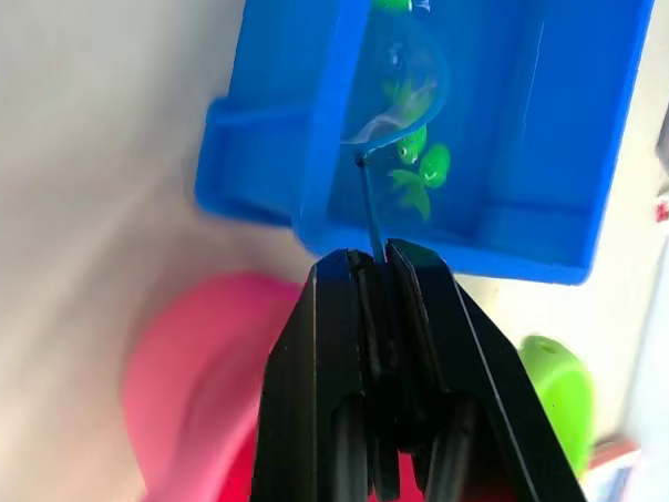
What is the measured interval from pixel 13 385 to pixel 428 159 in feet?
0.683

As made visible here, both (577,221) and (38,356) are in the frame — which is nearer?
(38,356)

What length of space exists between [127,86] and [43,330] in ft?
0.316

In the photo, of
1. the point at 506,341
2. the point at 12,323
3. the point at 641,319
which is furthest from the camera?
the point at 641,319

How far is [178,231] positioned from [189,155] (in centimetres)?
3.2

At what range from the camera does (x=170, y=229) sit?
181 millimetres

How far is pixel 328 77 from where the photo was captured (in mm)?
115

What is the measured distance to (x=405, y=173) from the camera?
224mm

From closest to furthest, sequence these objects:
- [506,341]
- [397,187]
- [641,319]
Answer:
[506,341] < [397,187] < [641,319]

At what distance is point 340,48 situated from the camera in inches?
4.56

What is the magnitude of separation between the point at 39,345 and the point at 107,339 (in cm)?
2.3

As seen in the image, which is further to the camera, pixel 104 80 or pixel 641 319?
pixel 641 319

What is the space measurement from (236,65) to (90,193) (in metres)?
0.079

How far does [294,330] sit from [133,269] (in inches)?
5.22

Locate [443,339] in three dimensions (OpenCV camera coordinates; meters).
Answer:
(0.015, 0.012, 0.061)

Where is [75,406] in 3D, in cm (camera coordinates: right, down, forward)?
(-10.1, 6.1, 17.0)

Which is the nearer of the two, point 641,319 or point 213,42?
point 213,42

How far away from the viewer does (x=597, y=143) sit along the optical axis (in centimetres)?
23.2

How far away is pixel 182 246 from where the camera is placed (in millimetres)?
185

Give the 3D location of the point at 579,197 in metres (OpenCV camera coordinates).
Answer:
(0.136, -0.029, 0.236)

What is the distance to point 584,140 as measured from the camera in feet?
0.782

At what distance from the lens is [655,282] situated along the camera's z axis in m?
0.599

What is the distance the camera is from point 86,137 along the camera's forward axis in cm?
15.8
